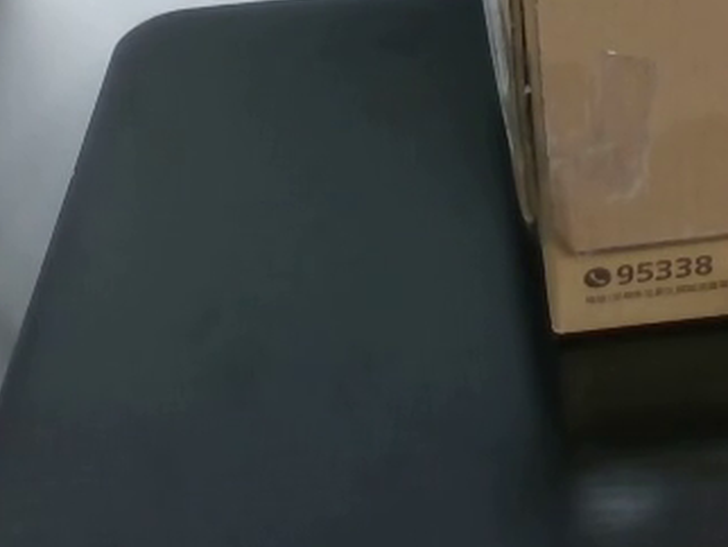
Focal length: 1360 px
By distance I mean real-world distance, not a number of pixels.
Q: Checking: how far is the spot at <57, 480> from the spot at <16, 30>?
A: Approx. 33.5 cm
Q: distance from camera to the spot at <455, 371>?
A: Approx. 43.6 cm
Q: What's farther from the viewpoint: the spot at <215, 154> or the spot at <16, 30>?
A: The spot at <16, 30>
Q: Distance, the spot at <498, 405> to the spot at <215, 154>?
A: Approx. 18.9 cm
Q: The spot at <57, 480> is less than 57 cm from camera, true? Reply YES or NO.
A: YES
Q: Which is the closer of the two, the spot at <498, 405> or the spot at <48, 218>?
A: The spot at <498, 405>
Q: Estimate how far from the lens the spot at <686, 482> is.
A: Approx. 39.0 cm
